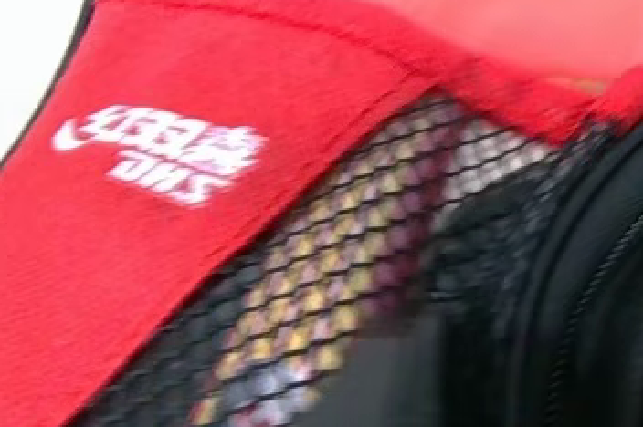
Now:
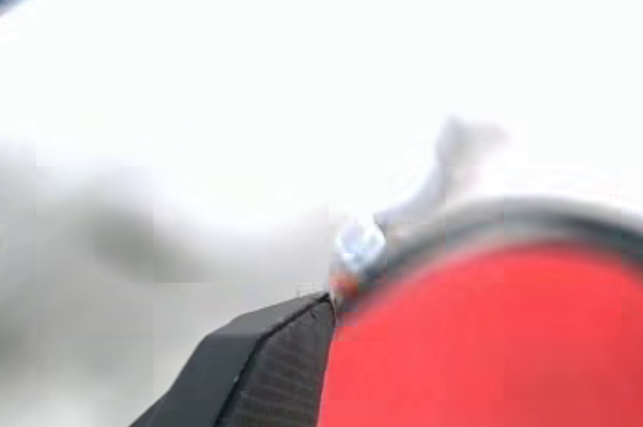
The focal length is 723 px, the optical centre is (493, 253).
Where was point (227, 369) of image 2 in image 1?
on the gripper
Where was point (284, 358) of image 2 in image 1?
on the gripper
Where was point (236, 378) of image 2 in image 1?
on the gripper
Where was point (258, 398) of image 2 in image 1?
on the gripper
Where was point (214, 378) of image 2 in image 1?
on the gripper
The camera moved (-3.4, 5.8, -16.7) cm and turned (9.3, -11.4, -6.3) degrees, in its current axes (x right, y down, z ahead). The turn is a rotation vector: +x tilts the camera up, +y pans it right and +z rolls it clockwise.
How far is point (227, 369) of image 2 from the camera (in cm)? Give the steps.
In image 1: it moves with the camera, so can't triangulate
Depth ≈ 7.1 cm
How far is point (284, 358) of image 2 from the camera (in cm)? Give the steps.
In image 1: it moves with the camera, so can't triangulate
Depth ≈ 8.2 cm
